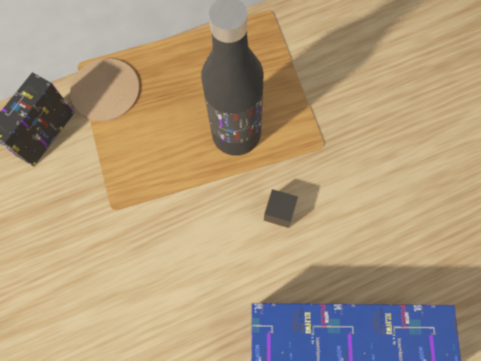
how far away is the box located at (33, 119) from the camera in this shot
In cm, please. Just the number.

55.6

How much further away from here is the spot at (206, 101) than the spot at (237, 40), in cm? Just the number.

10.2

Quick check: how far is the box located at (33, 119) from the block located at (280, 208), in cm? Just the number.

29.0

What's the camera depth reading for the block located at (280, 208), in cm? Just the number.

55.1

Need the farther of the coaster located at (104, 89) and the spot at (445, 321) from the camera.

coaster located at (104, 89)

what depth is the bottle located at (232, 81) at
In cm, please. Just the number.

45.0

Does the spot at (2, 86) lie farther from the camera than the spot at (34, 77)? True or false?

true

